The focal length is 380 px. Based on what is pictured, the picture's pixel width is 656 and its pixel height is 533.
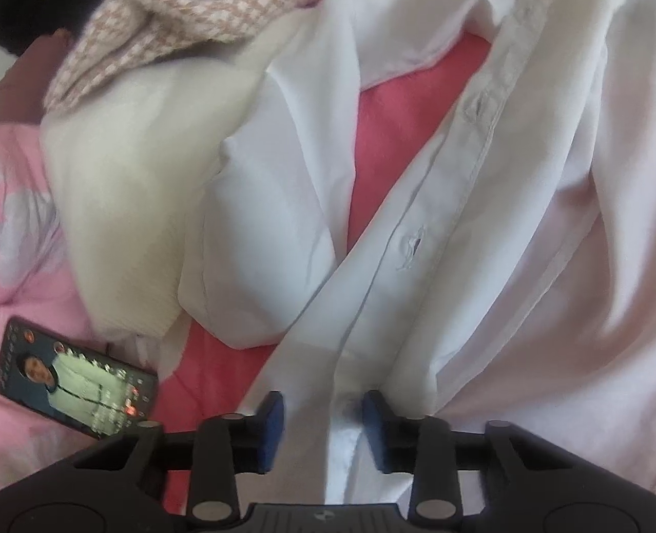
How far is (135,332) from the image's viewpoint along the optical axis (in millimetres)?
228

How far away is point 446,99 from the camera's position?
6.85 inches

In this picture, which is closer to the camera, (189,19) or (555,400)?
(555,400)

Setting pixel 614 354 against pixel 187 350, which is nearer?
pixel 614 354

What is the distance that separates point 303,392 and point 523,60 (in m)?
0.157

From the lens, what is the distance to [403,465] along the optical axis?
0.083 metres

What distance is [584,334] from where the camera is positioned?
4.36 inches

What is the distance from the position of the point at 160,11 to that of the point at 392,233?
0.761 feet

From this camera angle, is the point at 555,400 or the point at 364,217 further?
the point at 364,217

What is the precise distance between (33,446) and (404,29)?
1.362 feet

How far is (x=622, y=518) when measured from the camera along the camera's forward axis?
0.039 metres

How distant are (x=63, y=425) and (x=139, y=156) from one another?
0.230 meters

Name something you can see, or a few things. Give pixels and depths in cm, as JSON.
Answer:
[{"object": "white button shirt", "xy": [508, 224], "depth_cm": 10.2}, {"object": "pink bedsheet", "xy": [380, 126], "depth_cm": 19.3}, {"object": "phone", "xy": [72, 378], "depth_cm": 25.2}, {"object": "cream garment", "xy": [123, 188], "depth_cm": 22.7}]

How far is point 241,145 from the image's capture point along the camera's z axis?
126 mm

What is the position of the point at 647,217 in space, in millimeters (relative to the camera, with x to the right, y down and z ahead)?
(116, -21, 104)

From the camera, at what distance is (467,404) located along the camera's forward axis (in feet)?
0.393

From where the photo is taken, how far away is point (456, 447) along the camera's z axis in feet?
0.242

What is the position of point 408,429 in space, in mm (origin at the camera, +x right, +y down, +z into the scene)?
(19, 39, 85)
